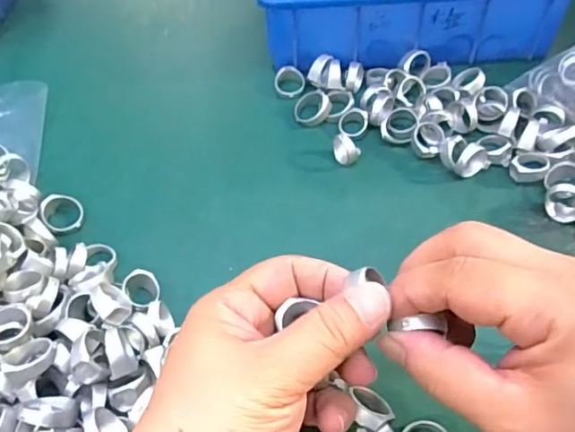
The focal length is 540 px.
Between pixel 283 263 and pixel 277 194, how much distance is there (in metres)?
0.144

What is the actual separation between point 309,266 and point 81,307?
15.0cm

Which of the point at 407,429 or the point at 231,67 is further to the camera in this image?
the point at 231,67

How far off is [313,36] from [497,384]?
0.297 meters

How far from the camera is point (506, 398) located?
0.184 metres

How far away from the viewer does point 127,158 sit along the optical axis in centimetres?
39.2

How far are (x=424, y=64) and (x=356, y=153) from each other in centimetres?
11.3

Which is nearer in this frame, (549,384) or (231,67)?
(549,384)

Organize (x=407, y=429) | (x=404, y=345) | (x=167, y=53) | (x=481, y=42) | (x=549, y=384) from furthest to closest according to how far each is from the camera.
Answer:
(x=167, y=53), (x=481, y=42), (x=407, y=429), (x=404, y=345), (x=549, y=384)

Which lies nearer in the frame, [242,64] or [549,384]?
[549,384]

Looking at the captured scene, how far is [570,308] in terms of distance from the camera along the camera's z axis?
6.67 inches

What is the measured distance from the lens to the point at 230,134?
39.9 cm

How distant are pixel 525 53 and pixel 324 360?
34.1 centimetres

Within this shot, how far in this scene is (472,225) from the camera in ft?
0.682

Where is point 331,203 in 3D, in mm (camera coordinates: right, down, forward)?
(30, -8, 362)

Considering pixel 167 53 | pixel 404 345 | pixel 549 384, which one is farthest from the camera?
pixel 167 53

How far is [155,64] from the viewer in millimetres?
453

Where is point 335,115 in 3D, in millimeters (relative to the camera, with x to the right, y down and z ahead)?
(35, -74, 398)

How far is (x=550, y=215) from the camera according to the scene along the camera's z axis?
34.2 centimetres

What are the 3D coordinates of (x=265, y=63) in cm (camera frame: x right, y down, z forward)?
(-1.8, -12.5, 44.3)

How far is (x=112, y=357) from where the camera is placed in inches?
10.57

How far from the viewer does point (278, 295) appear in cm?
22.3

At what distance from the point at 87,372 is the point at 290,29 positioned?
0.895 feet
